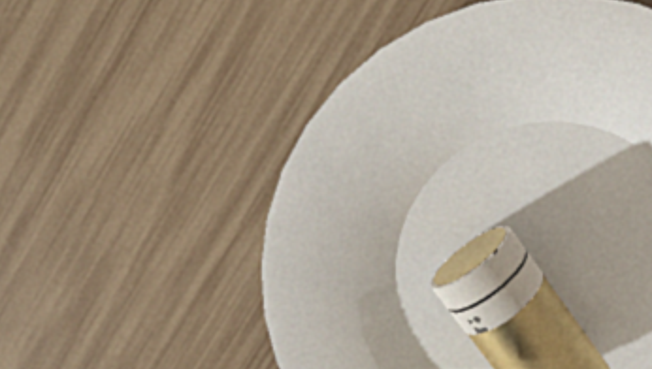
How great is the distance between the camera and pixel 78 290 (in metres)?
0.230

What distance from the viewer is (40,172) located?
223 millimetres

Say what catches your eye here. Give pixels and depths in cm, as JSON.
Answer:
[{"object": "battery", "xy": [522, 322], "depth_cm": 17.4}, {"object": "plate", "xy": [605, 208], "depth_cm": 18.8}]

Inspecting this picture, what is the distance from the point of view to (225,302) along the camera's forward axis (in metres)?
0.222

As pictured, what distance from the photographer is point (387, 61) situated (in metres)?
0.181
